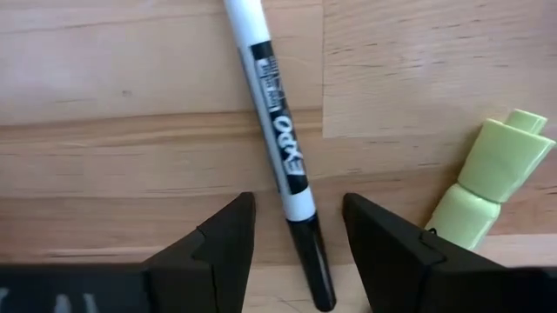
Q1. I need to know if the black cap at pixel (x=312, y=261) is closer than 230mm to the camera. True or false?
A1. true

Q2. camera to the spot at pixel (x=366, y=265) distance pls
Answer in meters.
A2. 0.088m

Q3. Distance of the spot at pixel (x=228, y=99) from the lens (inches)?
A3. 3.5in

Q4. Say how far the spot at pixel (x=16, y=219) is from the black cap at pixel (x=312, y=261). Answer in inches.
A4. 4.4in

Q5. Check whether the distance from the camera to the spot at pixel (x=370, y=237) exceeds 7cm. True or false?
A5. true

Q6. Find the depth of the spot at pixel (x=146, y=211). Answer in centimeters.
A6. 10.5cm

